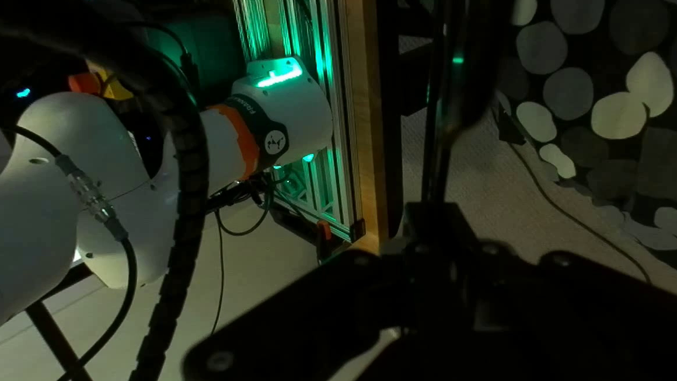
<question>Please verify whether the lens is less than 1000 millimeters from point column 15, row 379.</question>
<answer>no</answer>
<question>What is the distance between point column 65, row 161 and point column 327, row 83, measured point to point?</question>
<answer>Point column 65, row 161 and point column 327, row 83 are 370 millimeters apart.</answer>
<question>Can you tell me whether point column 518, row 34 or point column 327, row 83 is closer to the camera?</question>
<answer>Measured from the camera, the closer of point column 518, row 34 and point column 327, row 83 is point column 518, row 34.</answer>
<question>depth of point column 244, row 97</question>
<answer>Point column 244, row 97 appears at a camera distance of 640 millimeters.</answer>
